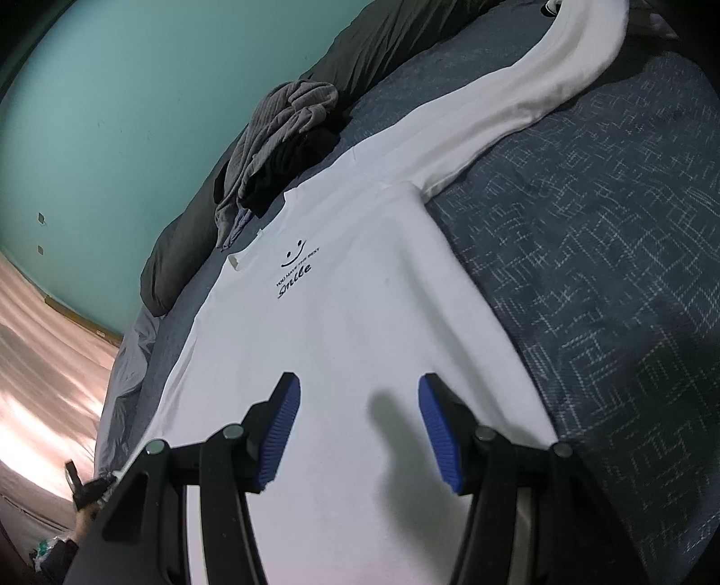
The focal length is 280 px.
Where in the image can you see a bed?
[607,279]

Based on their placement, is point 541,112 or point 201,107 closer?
point 541,112

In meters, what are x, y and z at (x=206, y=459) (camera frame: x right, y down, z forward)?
(-0.043, 0.042, 0.062)

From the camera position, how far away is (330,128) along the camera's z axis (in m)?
0.514

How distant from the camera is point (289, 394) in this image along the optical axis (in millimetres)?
107

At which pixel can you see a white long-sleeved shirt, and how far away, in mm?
[360,342], 161 mm

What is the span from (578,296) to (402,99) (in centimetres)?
45.8

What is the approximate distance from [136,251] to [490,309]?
1676 millimetres

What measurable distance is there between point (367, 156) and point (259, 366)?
0.259 meters

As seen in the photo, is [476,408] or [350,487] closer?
[476,408]

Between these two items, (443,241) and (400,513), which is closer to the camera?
(400,513)

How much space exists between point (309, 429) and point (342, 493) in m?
0.046

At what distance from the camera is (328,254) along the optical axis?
23.1 centimetres

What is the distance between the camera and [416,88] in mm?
370

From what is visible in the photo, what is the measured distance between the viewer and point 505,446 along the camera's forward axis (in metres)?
0.067

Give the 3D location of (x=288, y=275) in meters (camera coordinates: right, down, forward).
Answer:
(-0.073, -0.036, 0.277)

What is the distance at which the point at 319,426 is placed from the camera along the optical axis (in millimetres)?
151

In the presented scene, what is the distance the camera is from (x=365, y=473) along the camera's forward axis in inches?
4.68

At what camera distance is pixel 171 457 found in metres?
0.064
